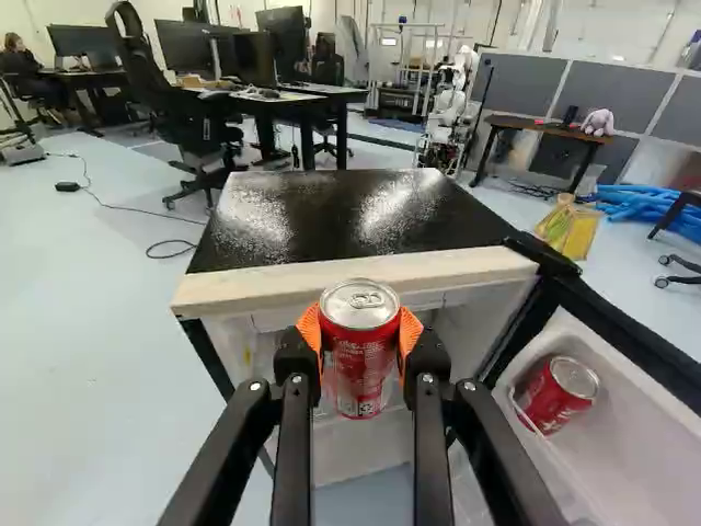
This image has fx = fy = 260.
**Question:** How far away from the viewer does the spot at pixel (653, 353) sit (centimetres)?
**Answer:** From the viewpoint of this photo, the spot at pixel (653, 353) is 24.9 centimetres away.

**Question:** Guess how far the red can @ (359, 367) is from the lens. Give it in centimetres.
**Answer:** Looking through the camera, the red can @ (359, 367) is about 17.2 centimetres away.

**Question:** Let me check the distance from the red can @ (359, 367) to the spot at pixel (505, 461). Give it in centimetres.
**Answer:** The distance from the red can @ (359, 367) to the spot at pixel (505, 461) is 9.6 centimetres.

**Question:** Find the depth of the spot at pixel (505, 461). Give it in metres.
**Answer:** The spot at pixel (505, 461) appears at a camera distance of 0.090 metres.

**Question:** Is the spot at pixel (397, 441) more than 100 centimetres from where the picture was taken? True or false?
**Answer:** False.

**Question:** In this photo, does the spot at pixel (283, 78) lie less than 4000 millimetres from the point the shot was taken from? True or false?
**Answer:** True.

